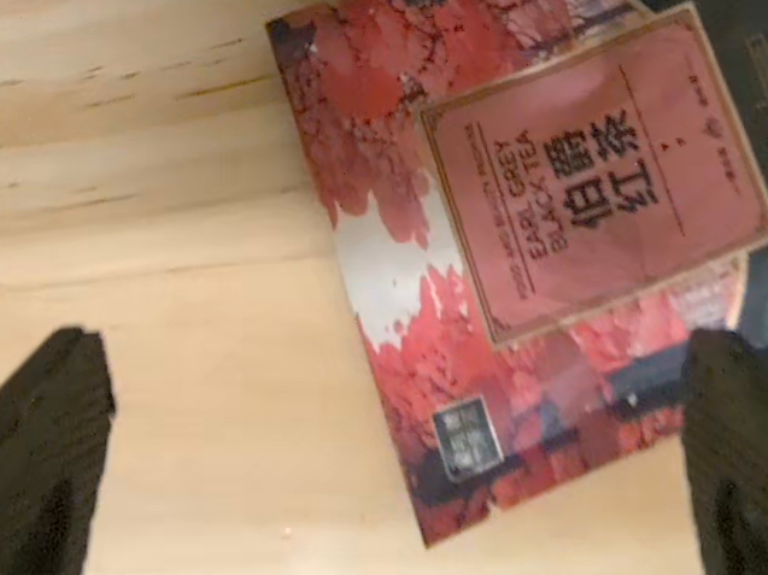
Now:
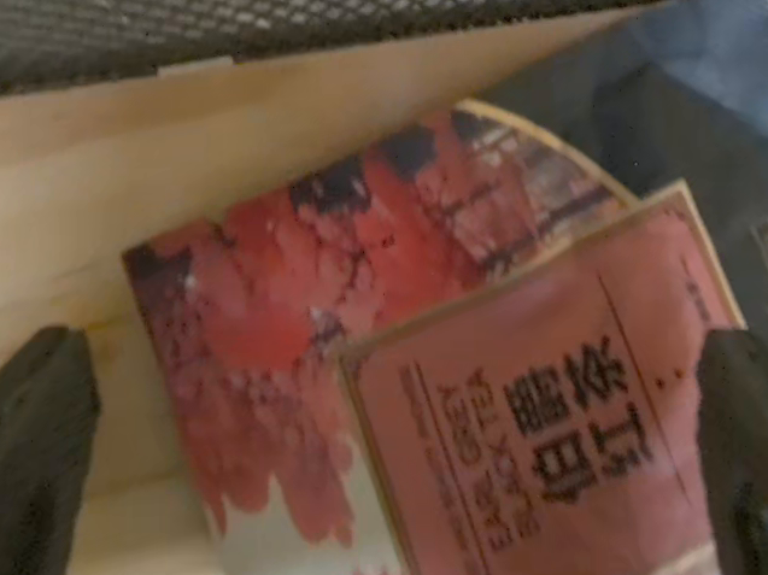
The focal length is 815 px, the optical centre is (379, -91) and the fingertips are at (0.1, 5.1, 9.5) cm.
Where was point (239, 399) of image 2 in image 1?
[347, 136]
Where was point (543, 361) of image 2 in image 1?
[574, 126]
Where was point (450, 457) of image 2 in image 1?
[501, 191]
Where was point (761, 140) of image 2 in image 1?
out of view
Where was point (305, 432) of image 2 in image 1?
[395, 164]
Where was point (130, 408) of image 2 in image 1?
[270, 140]
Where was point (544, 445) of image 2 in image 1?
[573, 186]
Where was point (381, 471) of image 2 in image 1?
[450, 197]
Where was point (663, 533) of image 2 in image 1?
[663, 253]
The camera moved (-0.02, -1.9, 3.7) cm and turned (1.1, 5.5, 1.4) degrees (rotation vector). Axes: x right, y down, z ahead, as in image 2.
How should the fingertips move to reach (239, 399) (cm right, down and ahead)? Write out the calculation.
Match in image 1: (347, 136)
Lens distortion: small
With the camera's turn undone = (347, 136) rotated by (-1.1, -5.5, -1.4) degrees = (274, 157)
Parallax in y = 157 - 399 = -242 px
Pixels from centre = 157 - (-91) = 248 px
Depth = (focal length × move down - pixels from centre × move ahead) / parallax = (815 × (-1.9) - 248 × 3.7) / (-242) = (-1548.5 - 917.6) / (-242) = -2466.1 / (-242) = 10.2 cm
Right of the camera ≈ -1.8 cm
Down from the camera ≈ 5.7 cm
From the fingertips = (right, down, depth) - fingertips = (-1.8, 5.7, 10.2) - (0.1, 5.1, 9.5) = (-1.9, 0.6, 0.7) cm
Between the fingers? yes
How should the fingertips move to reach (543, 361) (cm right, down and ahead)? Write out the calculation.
Match in image 1: (574, 126)
Lens distortion: small
With the camera's turn undone = (574, 126) rotated by (-1.1, -5.5, -1.4) degrees = (499, 135)
Parallax in y = 135 - 361 = -226 px
Pixels from centre = 135 - (-91) = 226 px
Depth = (focal length × move down - pixels from centre × move ahead) / parallax = (815 × (-1.9) - 226 × 3.7) / (-226) = (-1548.5 - 836.2) / (-226) = -2384.7 / (-226) = 10.6 cm
Right of the camera ≈ 2.1 cm
Down from the camera ≈ 5.5 cm
From the fingertips = (right, down, depth) - fingertips = (2.1, 5.5, 10.6) - (0.1, 5.1, 9.5) = (2.0, 0.4, 1.1) cm
Between the fingers? maybe
